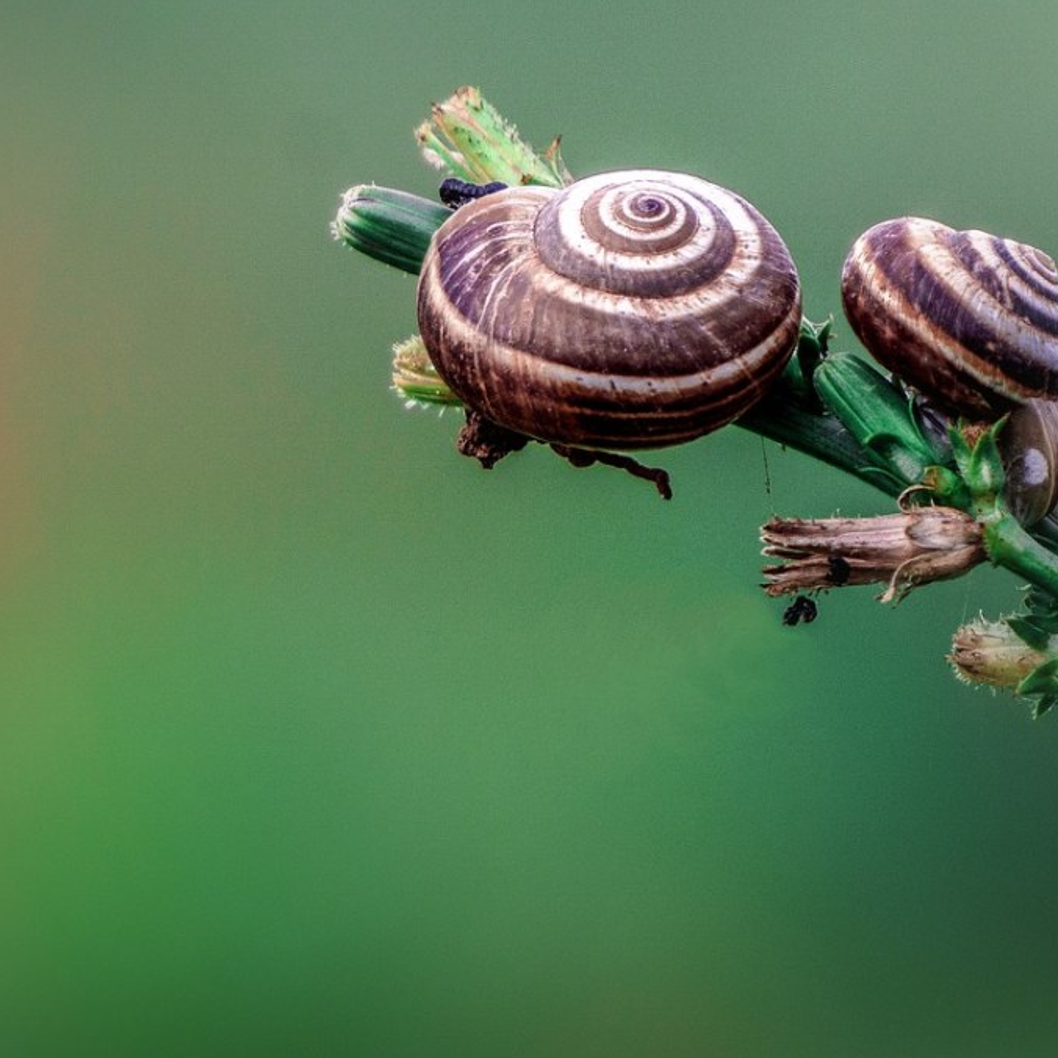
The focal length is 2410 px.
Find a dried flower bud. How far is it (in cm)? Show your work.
Pixel: (870, 551)
Endpoints: (767, 554), (978, 542)
Size in pixels = √((978 − 767)² + (554 − 542)²) = 211 px
Physical size ≈ 1.1 cm
Distance from the camera = focal length × physical size ÷ size in pixels = 2410 × 1.1 ÷ 211 = 12.6 cm
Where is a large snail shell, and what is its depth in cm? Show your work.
Pixel: (611, 307)
Endpoints: (420, 310), (795, 307)
Size in pixels = √((795 − 420)² + (310 − 307)²) = 375 px
Physical size ≈ 1.9 cm
Distance from the camera = focal length × physical size ÷ size in pixels = 2410 × 1.9 ÷ 375 = 12.2 cm
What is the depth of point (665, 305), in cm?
12.1
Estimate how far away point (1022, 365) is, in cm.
12.6
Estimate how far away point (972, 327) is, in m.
0.125
